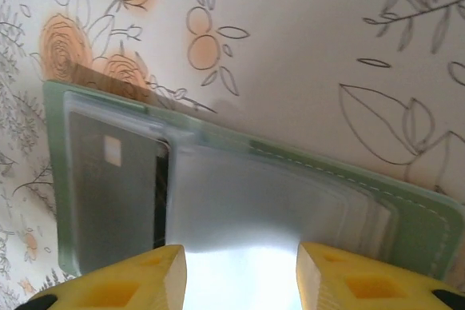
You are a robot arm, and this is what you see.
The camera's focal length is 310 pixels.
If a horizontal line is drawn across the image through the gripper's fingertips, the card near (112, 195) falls above it.
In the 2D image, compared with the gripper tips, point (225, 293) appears lower.
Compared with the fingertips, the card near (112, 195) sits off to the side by 5.2 centimeters left.
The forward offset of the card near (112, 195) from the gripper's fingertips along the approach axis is 3.5 centimeters.
